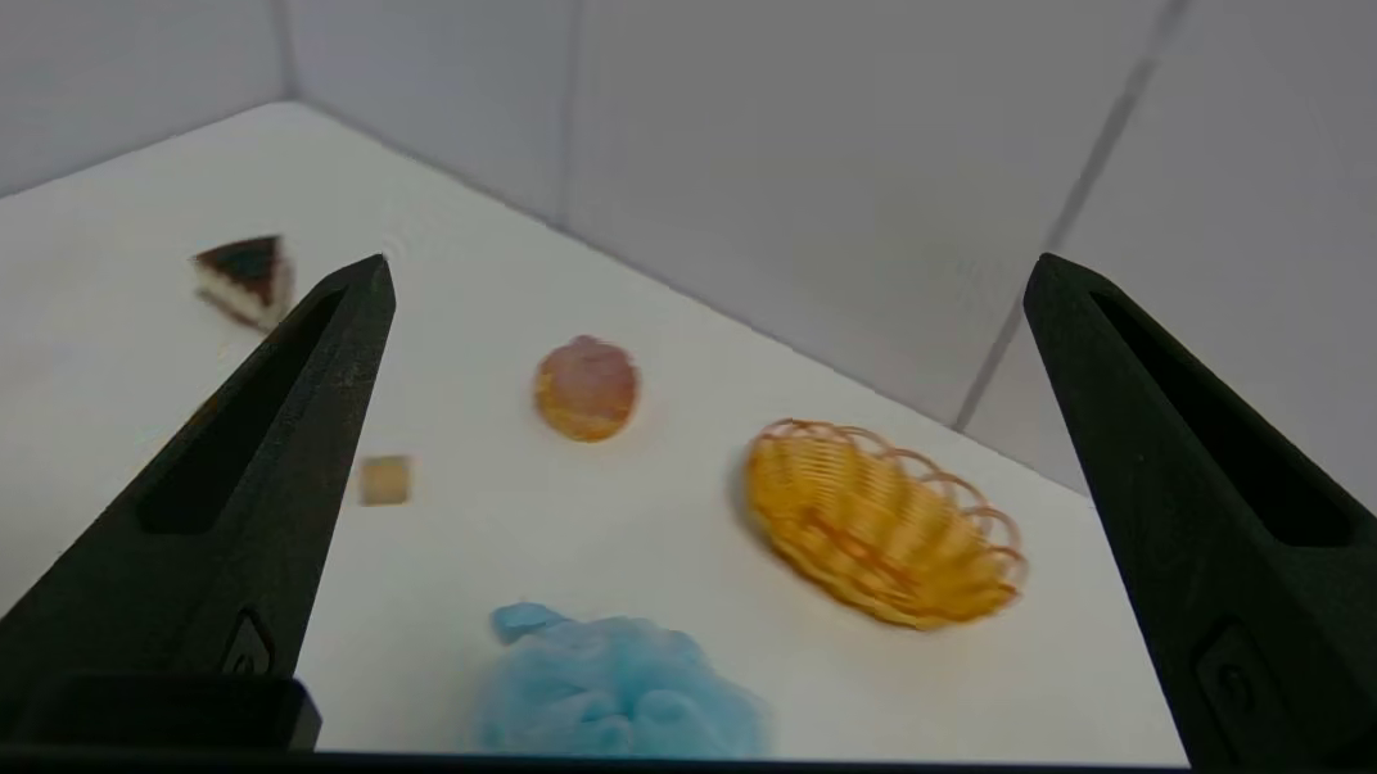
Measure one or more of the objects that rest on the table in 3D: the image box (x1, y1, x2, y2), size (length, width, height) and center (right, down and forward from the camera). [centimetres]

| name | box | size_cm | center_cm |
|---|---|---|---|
| yellow wicker basket | [746, 420, 1026, 629] | [18.9, 13.9, 4.8] | [13.6, 9.1, 57.0] |
| small beige block | [360, 456, 410, 506] | [2.9, 2.6, 1.6] | [-20.1, 6.3, 54.9] |

